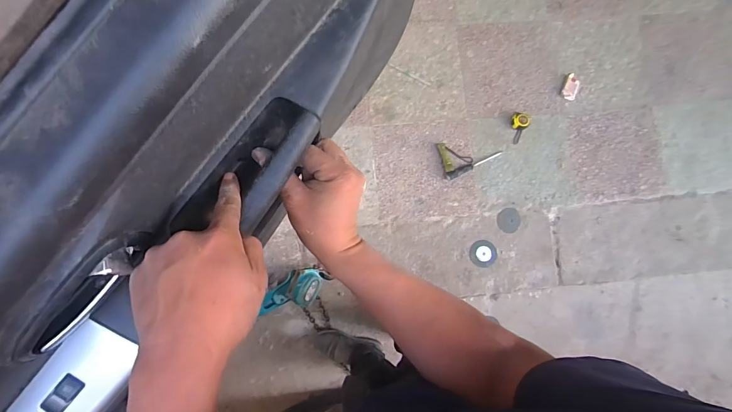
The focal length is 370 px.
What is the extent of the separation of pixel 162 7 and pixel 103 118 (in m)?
0.072

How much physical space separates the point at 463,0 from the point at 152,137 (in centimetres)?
162.5

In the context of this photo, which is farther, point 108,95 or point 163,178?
point 163,178

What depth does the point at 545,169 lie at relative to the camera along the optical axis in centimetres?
147.6

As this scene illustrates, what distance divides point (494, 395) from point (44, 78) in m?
0.438

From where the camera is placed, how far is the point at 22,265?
0.773 ft

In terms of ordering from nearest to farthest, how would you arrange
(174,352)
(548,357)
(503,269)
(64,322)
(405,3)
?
(174,352) < (64,322) < (548,357) < (405,3) < (503,269)

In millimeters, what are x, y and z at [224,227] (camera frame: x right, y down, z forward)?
(-118, 17, 311)

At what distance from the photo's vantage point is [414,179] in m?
1.454

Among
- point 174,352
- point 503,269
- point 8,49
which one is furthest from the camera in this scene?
point 503,269

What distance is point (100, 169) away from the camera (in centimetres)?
22.8

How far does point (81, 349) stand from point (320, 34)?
39.3 centimetres

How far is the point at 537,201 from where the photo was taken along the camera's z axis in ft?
4.817

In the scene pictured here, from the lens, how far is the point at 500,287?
56.87 inches

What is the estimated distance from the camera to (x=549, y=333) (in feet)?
4.802

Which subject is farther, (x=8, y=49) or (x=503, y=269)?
(x=503, y=269)

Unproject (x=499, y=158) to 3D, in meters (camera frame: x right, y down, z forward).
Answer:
(0.527, -0.187, 1.476)

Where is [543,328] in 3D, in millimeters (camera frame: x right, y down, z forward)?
(695, 477, 1458)

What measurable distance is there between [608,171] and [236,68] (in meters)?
1.612

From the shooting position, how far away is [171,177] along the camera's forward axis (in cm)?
31.5

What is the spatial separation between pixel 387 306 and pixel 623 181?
1.494 m

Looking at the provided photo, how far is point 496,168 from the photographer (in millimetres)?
1477
